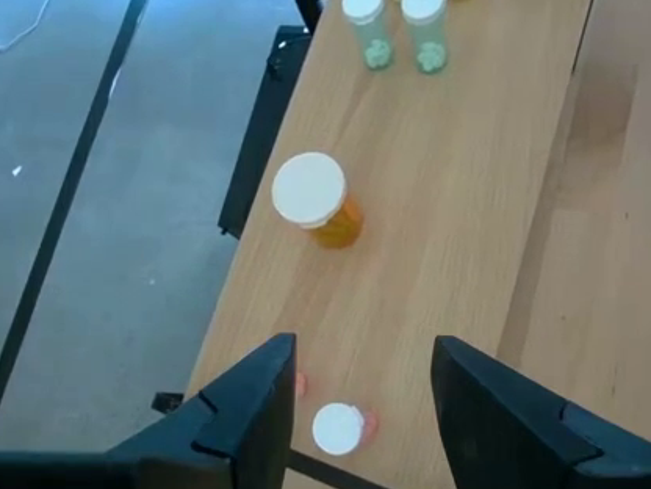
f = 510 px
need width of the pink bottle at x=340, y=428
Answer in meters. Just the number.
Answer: 0.030
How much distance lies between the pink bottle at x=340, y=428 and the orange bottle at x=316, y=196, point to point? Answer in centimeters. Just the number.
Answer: 12.9
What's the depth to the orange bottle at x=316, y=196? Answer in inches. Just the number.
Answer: 11.4
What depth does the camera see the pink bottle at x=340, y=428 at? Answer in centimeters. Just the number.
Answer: 27.4
